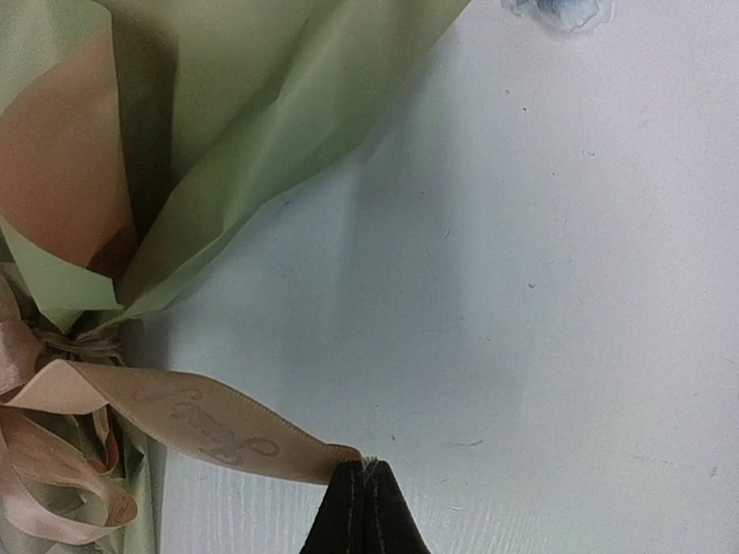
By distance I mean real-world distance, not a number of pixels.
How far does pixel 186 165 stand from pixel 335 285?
82 millimetres

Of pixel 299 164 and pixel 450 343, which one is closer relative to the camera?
pixel 299 164

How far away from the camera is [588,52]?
7.14 inches

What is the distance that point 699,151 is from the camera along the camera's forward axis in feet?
0.55

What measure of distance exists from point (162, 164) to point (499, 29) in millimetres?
191

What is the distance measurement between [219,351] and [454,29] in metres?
0.21

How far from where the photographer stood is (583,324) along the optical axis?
0.16 m

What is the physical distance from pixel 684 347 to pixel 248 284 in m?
0.22

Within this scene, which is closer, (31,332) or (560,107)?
(31,332)

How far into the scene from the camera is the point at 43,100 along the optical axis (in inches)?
3.20

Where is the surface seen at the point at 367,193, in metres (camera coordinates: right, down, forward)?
(0.003, -0.038, 0.179)

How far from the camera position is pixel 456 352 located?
165 mm

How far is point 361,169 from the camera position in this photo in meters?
0.18

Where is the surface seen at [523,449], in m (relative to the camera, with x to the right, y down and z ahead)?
(0.072, 0.076, 0.156)

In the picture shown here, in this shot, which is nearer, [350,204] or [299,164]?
[299,164]

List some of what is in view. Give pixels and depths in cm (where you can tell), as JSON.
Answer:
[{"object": "paper", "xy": [266, 104], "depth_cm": 11.0}, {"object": "loose pale blue bloom", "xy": [560, 9]}]

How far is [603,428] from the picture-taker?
0.502 ft

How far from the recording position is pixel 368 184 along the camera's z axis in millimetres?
179
